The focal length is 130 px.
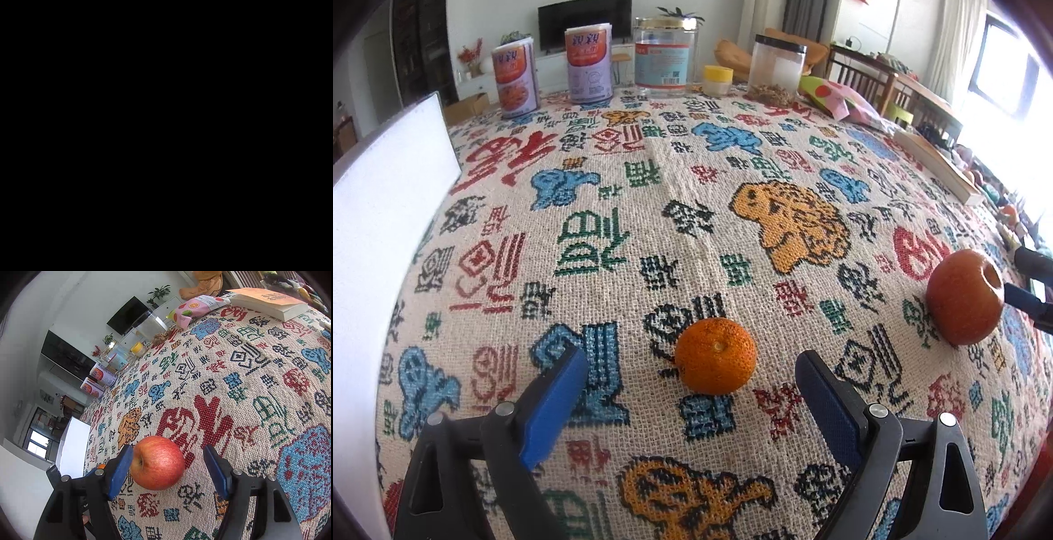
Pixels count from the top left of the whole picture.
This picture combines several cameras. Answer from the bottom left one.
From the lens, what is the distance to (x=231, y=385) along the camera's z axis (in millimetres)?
157

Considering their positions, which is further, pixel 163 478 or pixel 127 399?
pixel 127 399

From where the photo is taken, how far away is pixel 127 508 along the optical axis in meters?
0.17

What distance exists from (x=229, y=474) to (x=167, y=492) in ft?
0.35

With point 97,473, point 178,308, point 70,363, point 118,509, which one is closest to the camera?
point 97,473

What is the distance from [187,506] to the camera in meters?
0.12

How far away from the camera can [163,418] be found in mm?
215

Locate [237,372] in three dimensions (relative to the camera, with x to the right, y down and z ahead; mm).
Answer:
(100, -57, 154)

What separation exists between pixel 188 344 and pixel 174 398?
160mm

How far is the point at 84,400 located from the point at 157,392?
15.386ft

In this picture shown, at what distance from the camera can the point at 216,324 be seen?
240 mm

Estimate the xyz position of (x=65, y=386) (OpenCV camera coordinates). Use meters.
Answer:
(-3.558, -0.941, 3.327)

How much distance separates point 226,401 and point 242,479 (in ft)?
0.37

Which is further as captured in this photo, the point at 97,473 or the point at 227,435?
the point at 227,435

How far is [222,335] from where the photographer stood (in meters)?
0.21

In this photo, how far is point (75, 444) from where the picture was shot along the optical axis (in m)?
0.39

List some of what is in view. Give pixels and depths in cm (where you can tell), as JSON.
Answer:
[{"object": "book", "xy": [268, 305]}, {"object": "red apple", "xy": [158, 462], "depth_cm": 11.9}, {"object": "snack bag", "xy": [194, 309], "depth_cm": 27.5}]

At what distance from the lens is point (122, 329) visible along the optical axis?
2.25 meters
